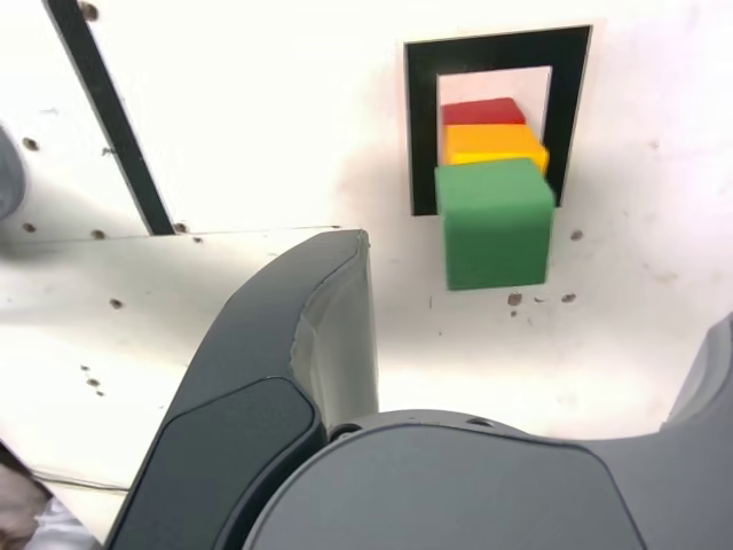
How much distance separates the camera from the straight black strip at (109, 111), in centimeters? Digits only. 27.0
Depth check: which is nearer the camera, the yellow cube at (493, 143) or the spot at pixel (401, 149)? yellow cube at (493, 143)
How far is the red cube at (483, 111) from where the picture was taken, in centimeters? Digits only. 23.9
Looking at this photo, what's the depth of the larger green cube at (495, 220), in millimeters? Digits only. 167
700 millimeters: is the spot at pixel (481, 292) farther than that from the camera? No
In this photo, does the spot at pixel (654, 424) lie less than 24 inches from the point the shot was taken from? Yes
